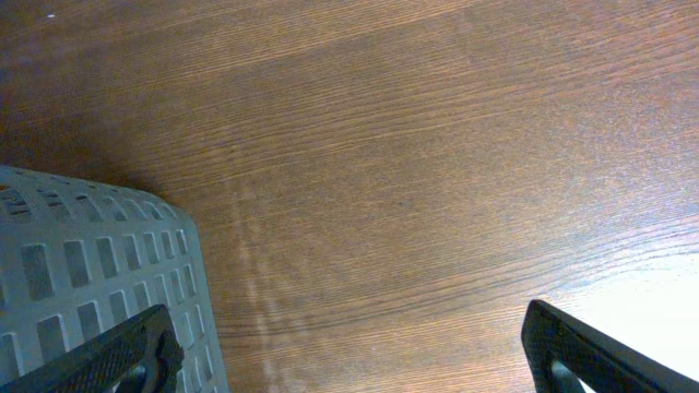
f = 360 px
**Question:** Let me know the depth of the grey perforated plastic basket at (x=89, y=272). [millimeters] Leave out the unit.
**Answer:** 201

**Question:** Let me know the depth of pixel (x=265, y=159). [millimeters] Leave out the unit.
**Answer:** 356

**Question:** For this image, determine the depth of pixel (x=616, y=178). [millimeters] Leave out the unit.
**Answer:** 316

